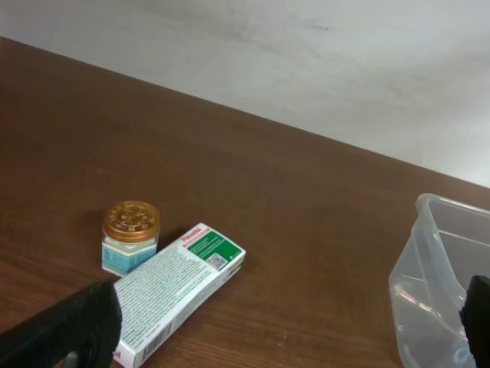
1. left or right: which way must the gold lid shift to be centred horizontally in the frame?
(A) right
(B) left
(A)
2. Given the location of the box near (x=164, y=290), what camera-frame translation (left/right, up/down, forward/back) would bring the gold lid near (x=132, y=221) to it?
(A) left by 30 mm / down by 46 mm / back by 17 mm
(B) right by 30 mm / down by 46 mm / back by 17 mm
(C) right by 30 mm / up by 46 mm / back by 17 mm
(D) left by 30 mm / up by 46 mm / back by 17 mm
(B)
